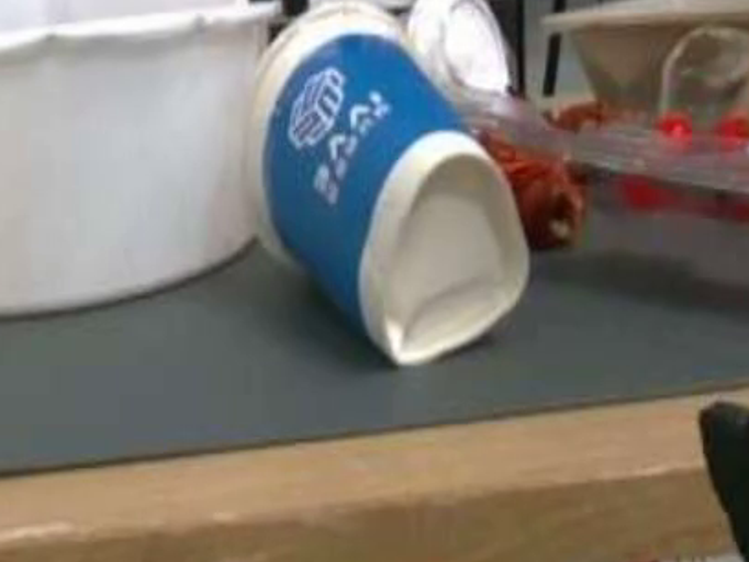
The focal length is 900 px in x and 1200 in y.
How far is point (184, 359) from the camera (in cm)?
32.2
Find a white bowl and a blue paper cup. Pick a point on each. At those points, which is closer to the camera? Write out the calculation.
White bowl: pixel (52, 166), depth ~ 36.0 cm
Blue paper cup: pixel (377, 193), depth ~ 28.5 cm
Compare the depths: 28.5 < 36.0
Closer to the camera: blue paper cup
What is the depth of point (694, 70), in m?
0.481
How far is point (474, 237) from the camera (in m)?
0.288
